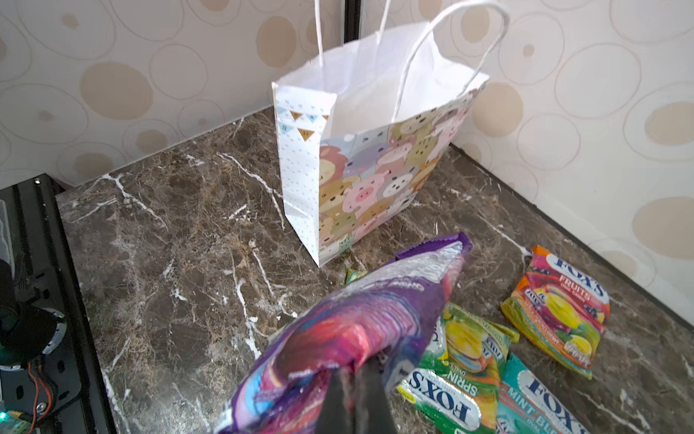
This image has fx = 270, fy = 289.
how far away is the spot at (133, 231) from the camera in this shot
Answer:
The spot at (133, 231) sits about 462mm away.
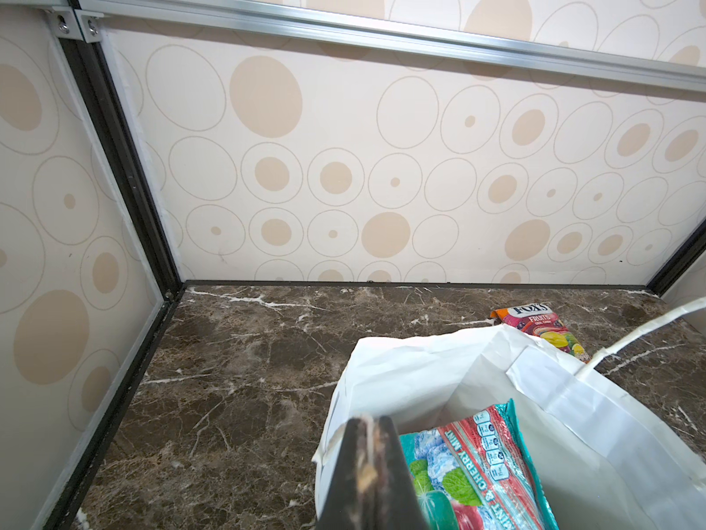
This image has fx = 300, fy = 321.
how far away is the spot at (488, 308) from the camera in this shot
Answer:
The spot at (488, 308) sits about 621mm away.
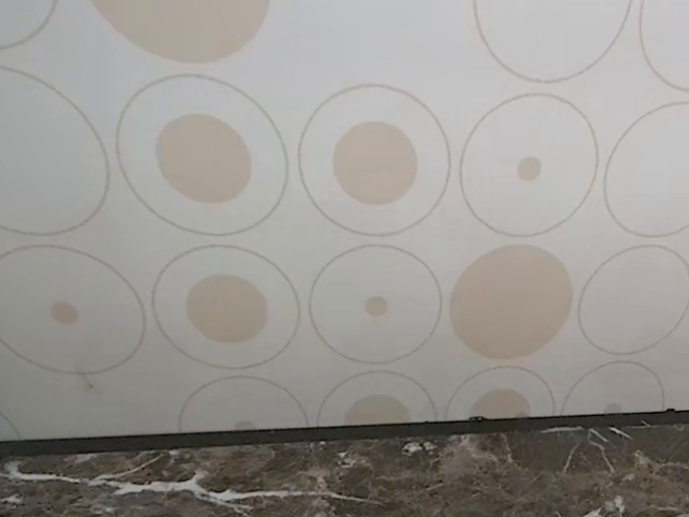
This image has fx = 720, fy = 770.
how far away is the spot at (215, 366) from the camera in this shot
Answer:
The spot at (215, 366) sits about 616mm away.
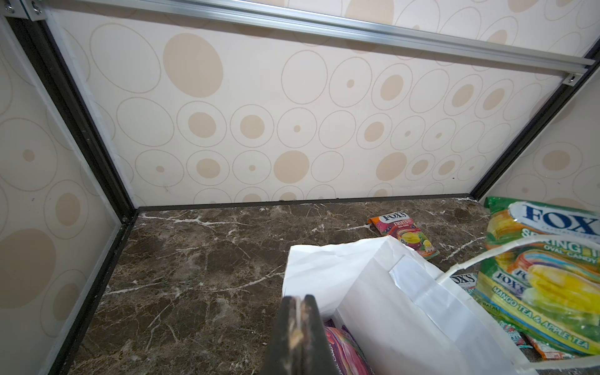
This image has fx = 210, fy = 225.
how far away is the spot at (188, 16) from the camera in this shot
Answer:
The spot at (188, 16) sits about 356mm away.
